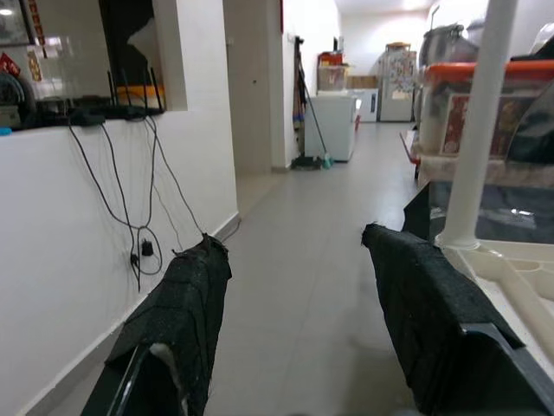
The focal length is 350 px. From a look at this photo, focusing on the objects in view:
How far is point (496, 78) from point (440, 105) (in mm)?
720

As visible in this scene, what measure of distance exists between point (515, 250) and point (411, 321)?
0.491 metres

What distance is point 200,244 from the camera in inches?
3.73

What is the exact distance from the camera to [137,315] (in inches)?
2.71

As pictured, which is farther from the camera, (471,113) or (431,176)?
(431,176)

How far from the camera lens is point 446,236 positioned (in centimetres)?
46.5

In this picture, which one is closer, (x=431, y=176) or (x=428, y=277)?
(x=428, y=277)

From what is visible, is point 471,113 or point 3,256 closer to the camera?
point 471,113

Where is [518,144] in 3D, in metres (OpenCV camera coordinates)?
(0.689, -0.180, 0.995)

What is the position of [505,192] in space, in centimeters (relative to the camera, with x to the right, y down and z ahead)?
(49.4, -3.1, 75.6)

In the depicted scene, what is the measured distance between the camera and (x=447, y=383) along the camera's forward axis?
0.065 meters

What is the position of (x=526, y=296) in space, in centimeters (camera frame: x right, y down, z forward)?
(26.9, 9.8, 37.6)

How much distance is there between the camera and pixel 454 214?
452 millimetres

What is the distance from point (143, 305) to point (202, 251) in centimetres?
2.1

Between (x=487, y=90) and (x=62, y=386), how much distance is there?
127.9 centimetres

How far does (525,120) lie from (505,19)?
752 millimetres

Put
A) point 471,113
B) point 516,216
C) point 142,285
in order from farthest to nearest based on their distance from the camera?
point 142,285
point 516,216
point 471,113

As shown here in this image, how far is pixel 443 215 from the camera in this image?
0.644 metres

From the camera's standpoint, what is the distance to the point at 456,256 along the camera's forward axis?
438mm

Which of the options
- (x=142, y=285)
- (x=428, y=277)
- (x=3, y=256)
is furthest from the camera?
(x=142, y=285)

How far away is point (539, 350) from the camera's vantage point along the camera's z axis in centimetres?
31.8

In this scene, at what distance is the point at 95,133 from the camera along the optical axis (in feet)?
3.555

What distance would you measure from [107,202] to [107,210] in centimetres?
2.6
